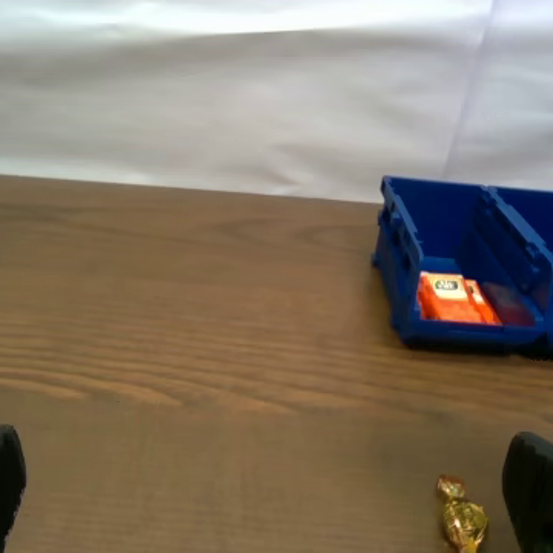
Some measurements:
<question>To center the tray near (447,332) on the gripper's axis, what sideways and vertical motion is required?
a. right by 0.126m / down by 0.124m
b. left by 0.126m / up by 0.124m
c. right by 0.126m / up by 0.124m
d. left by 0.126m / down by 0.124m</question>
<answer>a. right by 0.126m / down by 0.124m</answer>
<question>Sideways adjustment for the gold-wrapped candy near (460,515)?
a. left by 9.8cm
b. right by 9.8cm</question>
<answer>b. right by 9.8cm</answer>
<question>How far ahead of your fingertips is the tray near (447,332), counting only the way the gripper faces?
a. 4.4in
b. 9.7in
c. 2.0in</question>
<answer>b. 9.7in</answer>
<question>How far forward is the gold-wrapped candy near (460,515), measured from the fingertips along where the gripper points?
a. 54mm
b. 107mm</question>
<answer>b. 107mm</answer>
